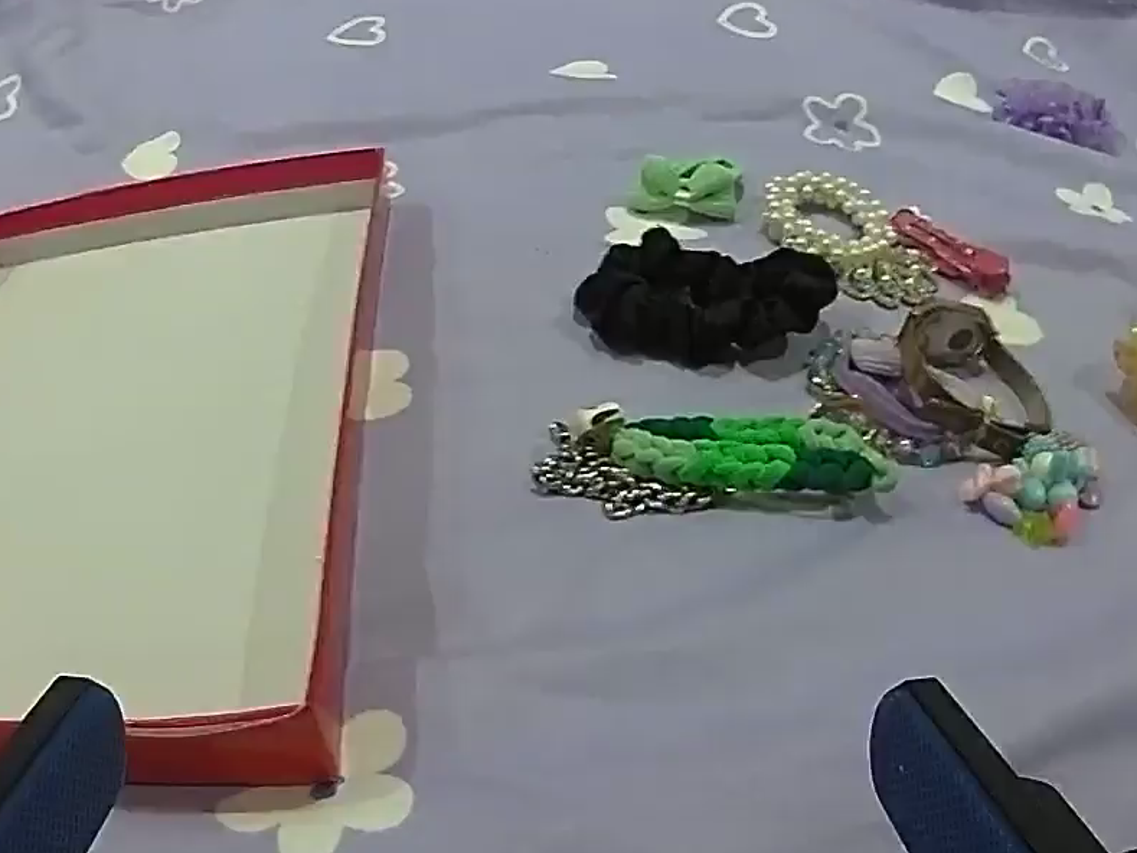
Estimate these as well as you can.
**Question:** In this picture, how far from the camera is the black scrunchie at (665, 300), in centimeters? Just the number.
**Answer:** 29.7

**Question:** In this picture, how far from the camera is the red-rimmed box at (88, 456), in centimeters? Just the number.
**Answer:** 27.8

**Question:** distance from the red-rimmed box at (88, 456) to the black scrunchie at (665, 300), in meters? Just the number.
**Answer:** 0.202

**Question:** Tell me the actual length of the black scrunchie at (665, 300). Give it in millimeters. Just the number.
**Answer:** 83

